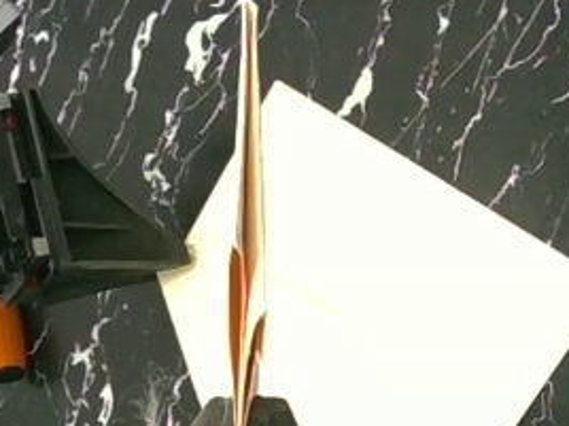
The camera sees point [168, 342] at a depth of 20.3 inches.
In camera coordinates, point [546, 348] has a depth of 14.9 inches.
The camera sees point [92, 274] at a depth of 18.4 inches.
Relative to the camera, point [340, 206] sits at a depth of 18.2 inches.
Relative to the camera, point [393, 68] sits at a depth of 18.2 inches.
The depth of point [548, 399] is 14.7 inches.
